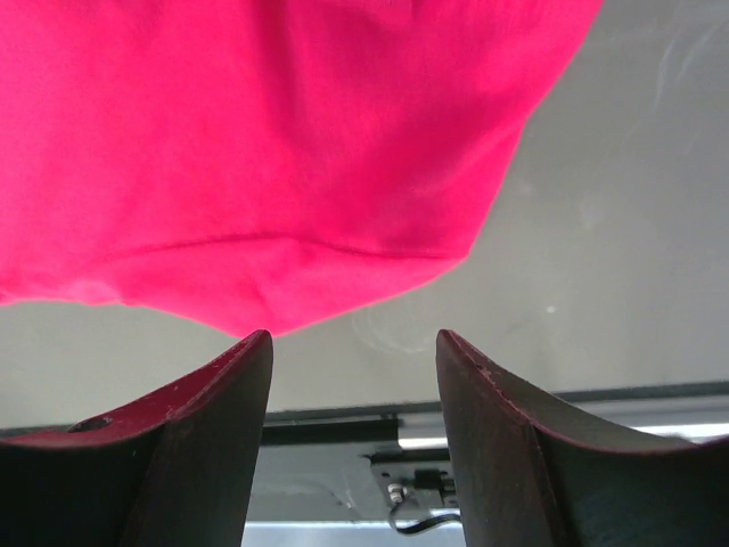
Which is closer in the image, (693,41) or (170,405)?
(170,405)

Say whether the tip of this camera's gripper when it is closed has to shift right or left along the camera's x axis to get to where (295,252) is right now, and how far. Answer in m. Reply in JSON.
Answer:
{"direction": "left", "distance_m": 0.024}

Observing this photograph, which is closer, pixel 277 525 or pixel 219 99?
pixel 219 99

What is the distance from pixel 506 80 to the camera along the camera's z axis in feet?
0.459

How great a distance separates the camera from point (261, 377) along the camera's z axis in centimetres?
12.9

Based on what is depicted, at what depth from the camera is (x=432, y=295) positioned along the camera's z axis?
0.215 meters

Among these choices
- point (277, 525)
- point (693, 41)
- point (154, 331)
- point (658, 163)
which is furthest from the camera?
point (277, 525)

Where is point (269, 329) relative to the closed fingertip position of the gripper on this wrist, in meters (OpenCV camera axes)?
(-0.039, 0.003, 0.051)

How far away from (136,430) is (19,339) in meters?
0.273

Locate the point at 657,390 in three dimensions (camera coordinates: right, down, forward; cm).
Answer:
(16.0, 6.2, 24.1)

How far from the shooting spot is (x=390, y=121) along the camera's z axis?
0.516 ft

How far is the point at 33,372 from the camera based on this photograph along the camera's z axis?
0.296 meters

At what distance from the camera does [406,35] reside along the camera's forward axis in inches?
5.55

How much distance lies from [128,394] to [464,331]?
0.231 m

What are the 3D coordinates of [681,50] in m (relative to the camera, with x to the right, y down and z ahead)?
(0.100, -0.071, 0.139)

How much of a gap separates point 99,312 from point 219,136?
0.480 feet

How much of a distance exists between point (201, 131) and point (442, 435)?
231mm

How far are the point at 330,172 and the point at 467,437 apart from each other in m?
0.106

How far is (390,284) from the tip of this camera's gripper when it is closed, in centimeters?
4.2

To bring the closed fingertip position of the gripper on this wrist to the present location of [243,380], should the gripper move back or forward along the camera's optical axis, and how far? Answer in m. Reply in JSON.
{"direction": "back", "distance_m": 0.040}

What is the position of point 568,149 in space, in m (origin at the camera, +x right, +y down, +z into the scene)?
(0.075, -0.047, 0.163)

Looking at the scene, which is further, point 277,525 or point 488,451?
point 277,525

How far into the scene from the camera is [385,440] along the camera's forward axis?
0.298 meters

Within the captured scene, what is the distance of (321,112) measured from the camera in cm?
15.6

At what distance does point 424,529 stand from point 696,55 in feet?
1.081

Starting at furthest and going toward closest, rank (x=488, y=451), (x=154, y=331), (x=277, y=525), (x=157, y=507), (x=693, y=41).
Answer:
(x=277, y=525), (x=154, y=331), (x=693, y=41), (x=488, y=451), (x=157, y=507)

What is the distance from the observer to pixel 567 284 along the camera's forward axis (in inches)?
7.96
